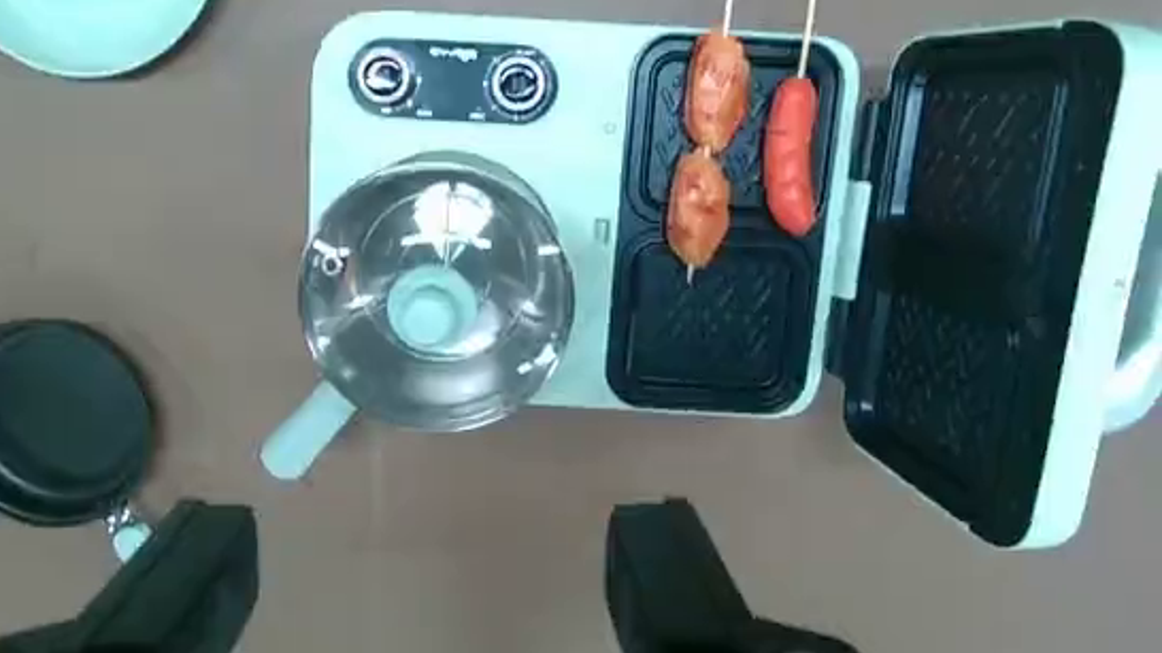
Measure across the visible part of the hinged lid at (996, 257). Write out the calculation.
Real size ≈ 25.6 cm
Edges: (965, 522), (1024, 27)
Apparent size = √((1024 - 965)² + (522 - 27)²) = 499 px
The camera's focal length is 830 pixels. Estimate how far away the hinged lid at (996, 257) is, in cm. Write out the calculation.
Depth = focal length · real size / apparent size = 830 · 25.6 / 499 = 42.6 cm
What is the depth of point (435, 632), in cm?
66.8
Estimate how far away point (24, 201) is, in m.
0.61
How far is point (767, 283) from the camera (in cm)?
55.7
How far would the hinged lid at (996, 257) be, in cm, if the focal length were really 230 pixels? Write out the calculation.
Depth = focal length · real size / apparent size = 230 · 25.6 / 499 = 11.8 cm
